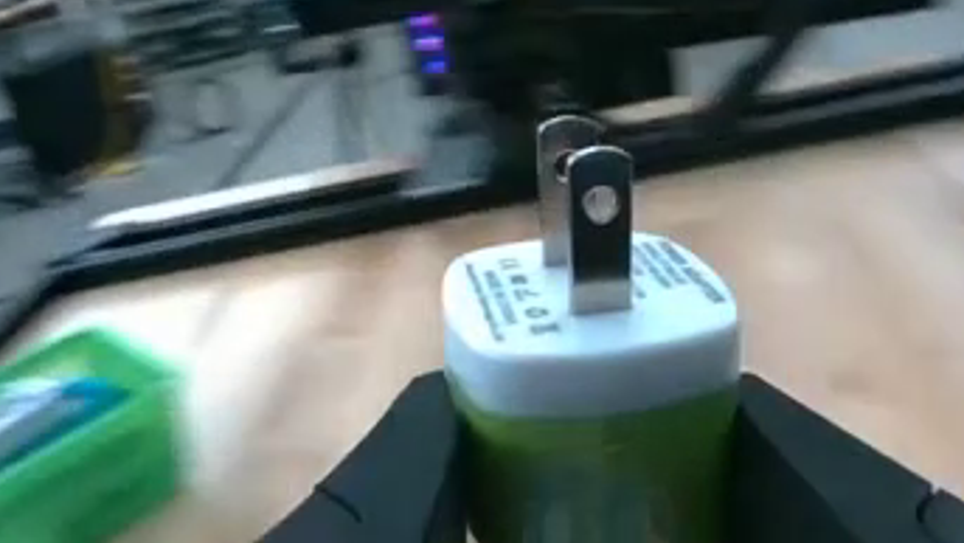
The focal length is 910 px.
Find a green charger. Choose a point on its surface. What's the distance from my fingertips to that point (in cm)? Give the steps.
Where the fingertips would meet: at (604, 409), depth: about 11.0 cm
Green charger: at (588, 313), depth: about 8.8 cm
Forward = object depth - fingertip depth = 8.8 - 11.0 = -2.2 cm
Right of the fingertips: about -0.3 cm
Down from the fingertips: about -1.3 cm
Total distance = sqrt(forward^2 + right^2 + down^2) = sqrt((-2.2)^2 + (-0.3)^2 + (-1.3)^2) = 2.6 cm
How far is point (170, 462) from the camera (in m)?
0.415
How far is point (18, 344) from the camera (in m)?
0.612
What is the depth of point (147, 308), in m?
0.633
